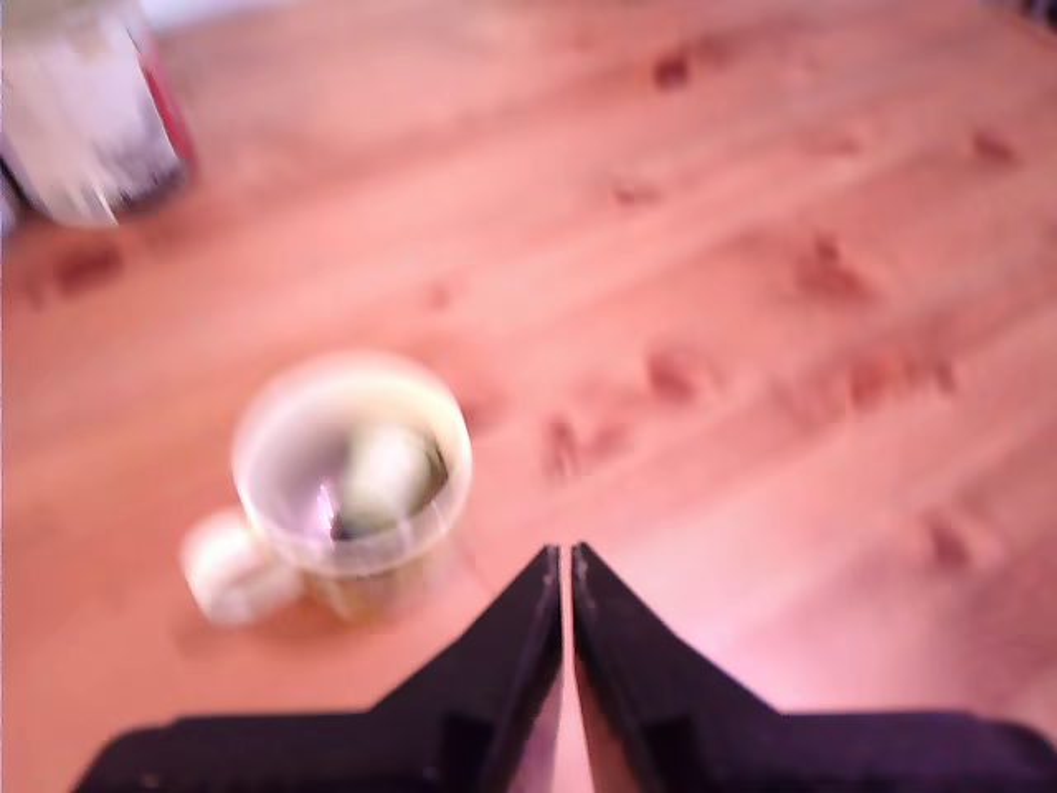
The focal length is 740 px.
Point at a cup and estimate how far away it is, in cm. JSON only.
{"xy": [261, 554], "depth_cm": 27.4}
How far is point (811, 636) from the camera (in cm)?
31.8
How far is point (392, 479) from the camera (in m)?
0.287
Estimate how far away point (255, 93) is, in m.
0.511
